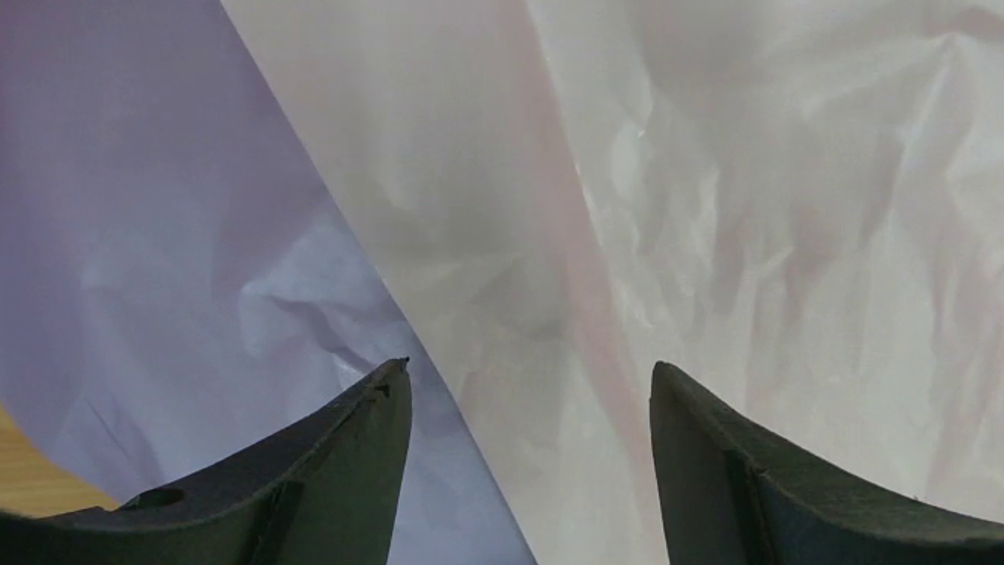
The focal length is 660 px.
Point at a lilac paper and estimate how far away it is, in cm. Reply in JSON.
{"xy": [123, 259], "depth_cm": 22.4}
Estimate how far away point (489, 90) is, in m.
0.22
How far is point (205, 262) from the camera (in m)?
0.23
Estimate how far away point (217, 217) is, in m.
0.22
